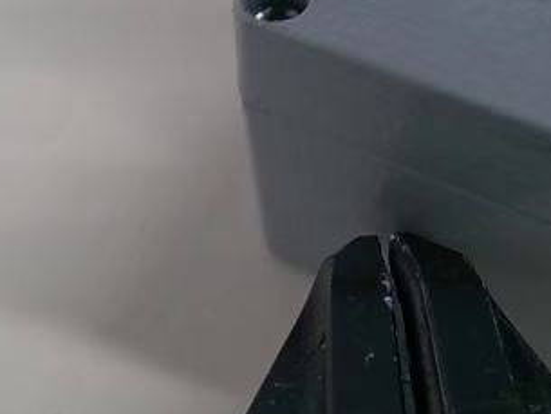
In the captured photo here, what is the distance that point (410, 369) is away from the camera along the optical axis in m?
0.072

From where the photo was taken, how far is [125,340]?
12.0cm

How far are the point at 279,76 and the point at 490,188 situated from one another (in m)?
0.027

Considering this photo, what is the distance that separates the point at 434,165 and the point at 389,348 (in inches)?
0.89

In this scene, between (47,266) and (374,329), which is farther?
(47,266)

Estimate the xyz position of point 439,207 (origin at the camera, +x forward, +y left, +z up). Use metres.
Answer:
(0.086, -0.020, 0.000)

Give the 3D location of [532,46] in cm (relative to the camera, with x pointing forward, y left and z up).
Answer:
(7.5, -2.7, 1.7)

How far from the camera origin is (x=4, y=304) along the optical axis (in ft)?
0.409

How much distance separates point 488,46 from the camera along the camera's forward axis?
75 mm

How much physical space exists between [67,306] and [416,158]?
70 mm

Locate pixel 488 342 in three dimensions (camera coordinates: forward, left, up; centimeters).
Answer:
(7.0, -2.1, -1.3)

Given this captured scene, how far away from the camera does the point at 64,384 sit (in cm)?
11.7

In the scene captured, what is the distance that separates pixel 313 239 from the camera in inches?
4.33

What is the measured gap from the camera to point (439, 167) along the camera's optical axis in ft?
0.265

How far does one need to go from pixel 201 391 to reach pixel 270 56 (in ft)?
0.194

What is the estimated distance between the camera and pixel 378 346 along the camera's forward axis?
0.232 ft

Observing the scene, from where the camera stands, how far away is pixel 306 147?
0.090m

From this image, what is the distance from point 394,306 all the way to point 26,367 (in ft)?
0.224
